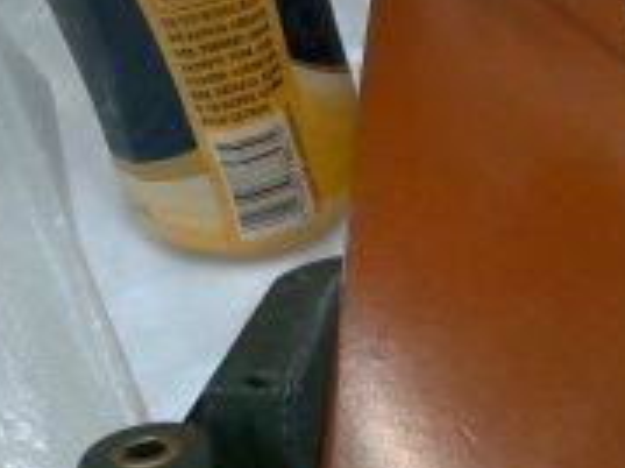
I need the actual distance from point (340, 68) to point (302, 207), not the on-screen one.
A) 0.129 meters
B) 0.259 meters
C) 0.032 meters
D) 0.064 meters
C
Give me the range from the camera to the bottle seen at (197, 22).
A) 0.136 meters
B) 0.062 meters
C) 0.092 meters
A
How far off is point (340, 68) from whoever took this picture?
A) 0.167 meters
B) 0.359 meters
A
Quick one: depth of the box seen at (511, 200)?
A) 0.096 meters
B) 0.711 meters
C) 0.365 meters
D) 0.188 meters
A
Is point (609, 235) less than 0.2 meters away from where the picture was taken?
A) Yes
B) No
A
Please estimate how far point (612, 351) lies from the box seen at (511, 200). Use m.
0.025 meters.
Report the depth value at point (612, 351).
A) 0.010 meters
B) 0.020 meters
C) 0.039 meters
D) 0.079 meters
D
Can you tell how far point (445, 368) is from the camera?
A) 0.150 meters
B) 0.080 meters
B
